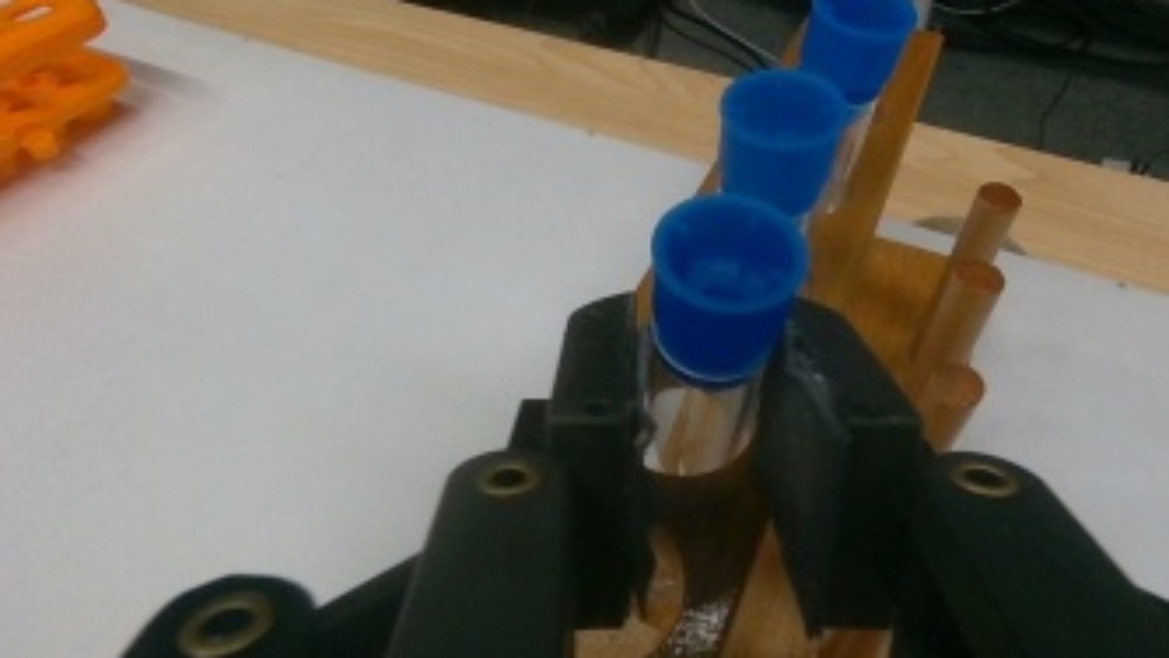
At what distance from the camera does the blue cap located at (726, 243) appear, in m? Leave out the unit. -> 0.075
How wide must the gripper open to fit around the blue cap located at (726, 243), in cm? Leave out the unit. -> 1.3
